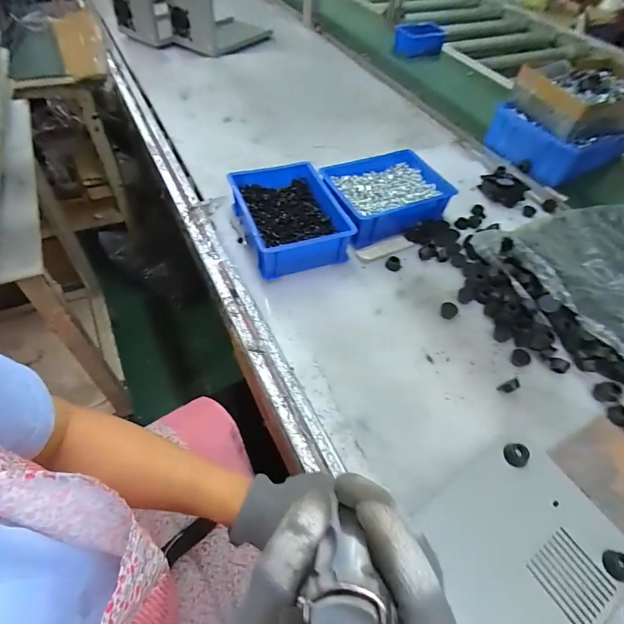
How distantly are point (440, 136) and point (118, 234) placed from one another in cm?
111.9

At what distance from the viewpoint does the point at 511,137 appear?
2.677 feet

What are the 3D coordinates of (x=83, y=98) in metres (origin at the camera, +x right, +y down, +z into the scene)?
(-0.582, -0.542, 0.963)

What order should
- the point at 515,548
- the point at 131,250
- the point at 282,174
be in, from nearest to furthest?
the point at 515,548 → the point at 282,174 → the point at 131,250

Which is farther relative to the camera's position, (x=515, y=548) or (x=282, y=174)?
(x=282, y=174)

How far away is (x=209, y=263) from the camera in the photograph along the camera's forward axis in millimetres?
577

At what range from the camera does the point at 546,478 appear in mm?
403

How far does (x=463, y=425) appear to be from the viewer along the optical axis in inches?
17.43

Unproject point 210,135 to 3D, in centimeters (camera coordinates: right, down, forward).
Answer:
(-21.8, -38.0, 81.7)

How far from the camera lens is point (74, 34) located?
1.024 m

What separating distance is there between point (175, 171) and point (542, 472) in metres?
0.733

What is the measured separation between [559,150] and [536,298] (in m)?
0.398

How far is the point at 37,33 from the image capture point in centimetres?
105.2

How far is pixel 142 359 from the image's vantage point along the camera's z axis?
1315 mm

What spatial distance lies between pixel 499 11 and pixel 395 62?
34.46 inches

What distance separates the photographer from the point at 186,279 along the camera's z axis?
1.419 metres

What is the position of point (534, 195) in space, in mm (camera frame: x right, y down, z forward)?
(420, -220, 716)

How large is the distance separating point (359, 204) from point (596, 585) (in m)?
0.540

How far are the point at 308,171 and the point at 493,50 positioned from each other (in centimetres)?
122.8

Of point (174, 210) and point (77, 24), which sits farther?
point (77, 24)

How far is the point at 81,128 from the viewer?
122.5 cm

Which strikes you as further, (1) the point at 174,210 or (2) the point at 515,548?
(1) the point at 174,210

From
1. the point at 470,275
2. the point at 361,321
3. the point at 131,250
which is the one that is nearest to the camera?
the point at 361,321
